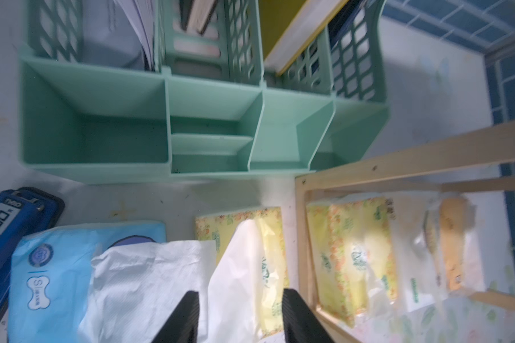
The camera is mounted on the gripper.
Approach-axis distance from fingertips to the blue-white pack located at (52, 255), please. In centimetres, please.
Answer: 4.3 centimetres
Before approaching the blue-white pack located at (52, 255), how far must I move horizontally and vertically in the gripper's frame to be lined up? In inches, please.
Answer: Left by 5.5 inches; down by 0.8 inches
